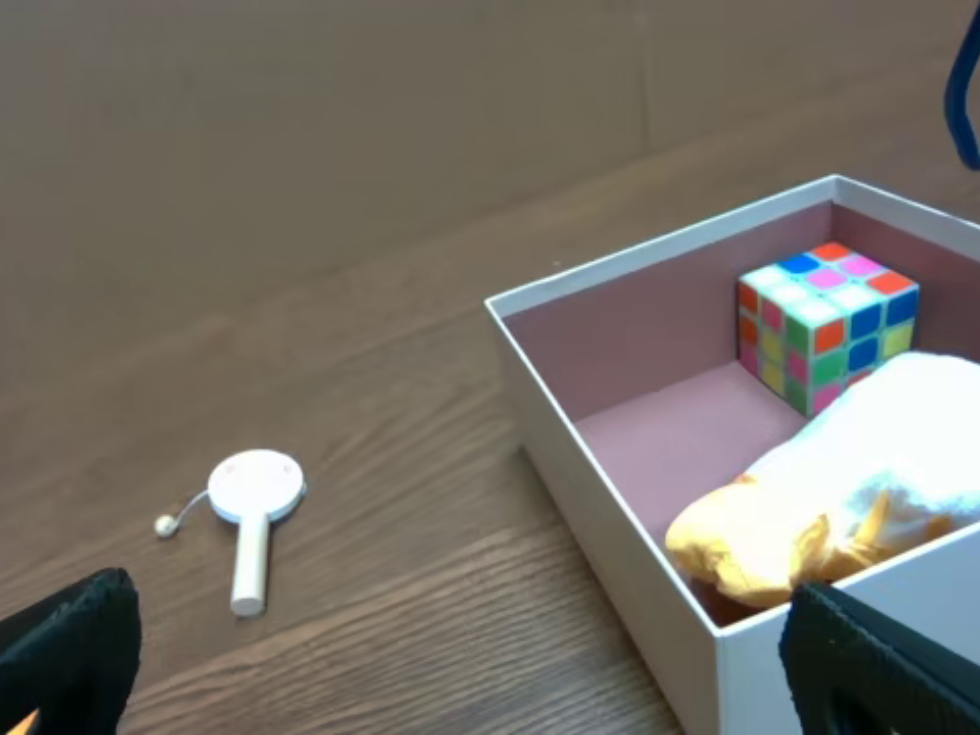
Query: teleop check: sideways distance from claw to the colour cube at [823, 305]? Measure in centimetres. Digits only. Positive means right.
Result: 16.5
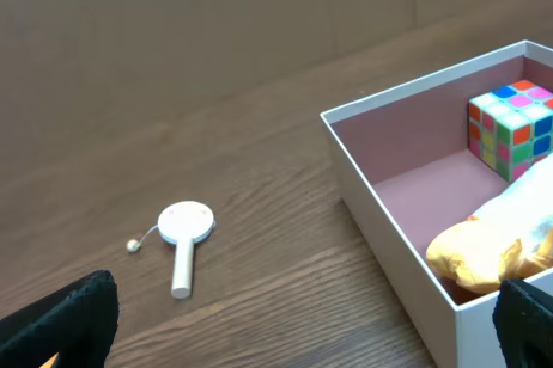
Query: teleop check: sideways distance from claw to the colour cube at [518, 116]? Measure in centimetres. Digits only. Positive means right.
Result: 16.4
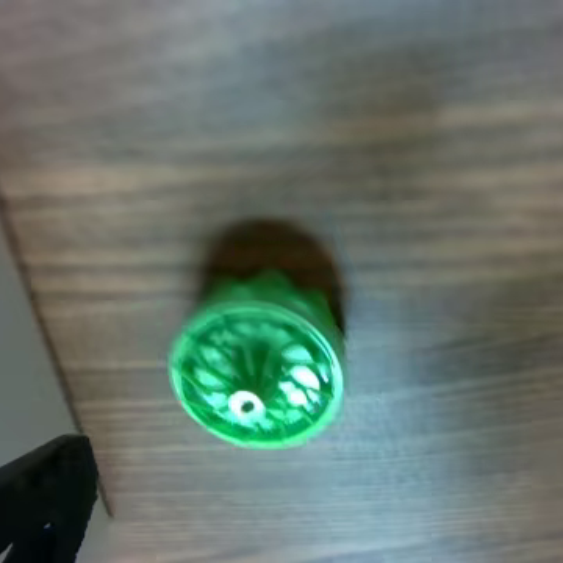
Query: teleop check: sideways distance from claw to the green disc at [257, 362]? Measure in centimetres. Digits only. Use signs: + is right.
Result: -2.0
